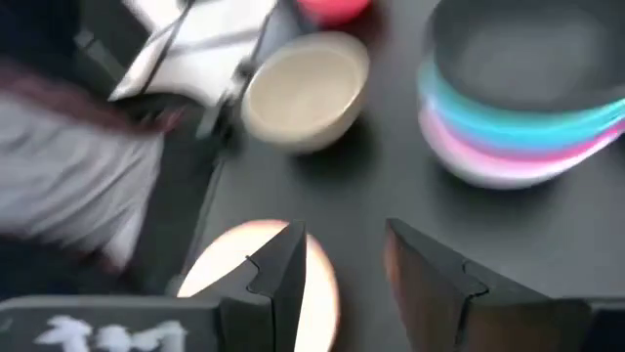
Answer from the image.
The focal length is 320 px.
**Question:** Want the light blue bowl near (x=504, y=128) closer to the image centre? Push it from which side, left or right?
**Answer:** right

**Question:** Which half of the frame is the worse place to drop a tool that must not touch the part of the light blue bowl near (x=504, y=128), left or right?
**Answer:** right

